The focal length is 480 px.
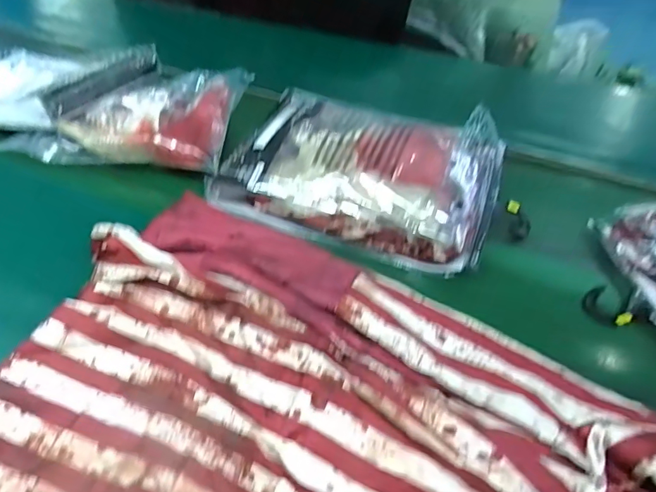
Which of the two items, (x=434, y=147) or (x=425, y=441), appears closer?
(x=425, y=441)

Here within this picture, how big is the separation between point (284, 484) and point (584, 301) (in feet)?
1.518

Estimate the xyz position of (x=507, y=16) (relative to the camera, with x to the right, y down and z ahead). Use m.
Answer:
(0.511, -0.658, 1.409)

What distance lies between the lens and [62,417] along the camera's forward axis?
0.478m

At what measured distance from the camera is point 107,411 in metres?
0.488

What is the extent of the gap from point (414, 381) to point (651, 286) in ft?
1.253

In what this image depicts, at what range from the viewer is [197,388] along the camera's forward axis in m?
0.511

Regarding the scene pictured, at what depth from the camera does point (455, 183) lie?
0.680 meters

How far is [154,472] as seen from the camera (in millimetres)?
430

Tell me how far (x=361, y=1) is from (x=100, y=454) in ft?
4.248

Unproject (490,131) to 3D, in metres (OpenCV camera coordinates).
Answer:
(0.270, -0.192, 0.820)

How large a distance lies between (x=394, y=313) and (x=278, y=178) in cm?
27.5

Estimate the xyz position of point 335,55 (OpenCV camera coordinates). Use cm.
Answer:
(2.1, -56.1, 141.6)

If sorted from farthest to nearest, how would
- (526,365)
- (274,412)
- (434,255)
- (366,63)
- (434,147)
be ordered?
(366,63) → (434,147) → (434,255) → (526,365) → (274,412)

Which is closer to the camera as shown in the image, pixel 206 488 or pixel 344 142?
pixel 206 488

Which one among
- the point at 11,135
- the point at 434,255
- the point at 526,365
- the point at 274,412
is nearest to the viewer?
the point at 274,412

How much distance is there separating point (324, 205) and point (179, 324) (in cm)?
25.8

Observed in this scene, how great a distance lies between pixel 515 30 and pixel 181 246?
4.135 ft

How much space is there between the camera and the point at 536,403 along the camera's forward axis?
479 millimetres

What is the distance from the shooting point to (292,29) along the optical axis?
1.409m

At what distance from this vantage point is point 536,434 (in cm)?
44.7

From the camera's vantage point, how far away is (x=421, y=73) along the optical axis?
152.4cm
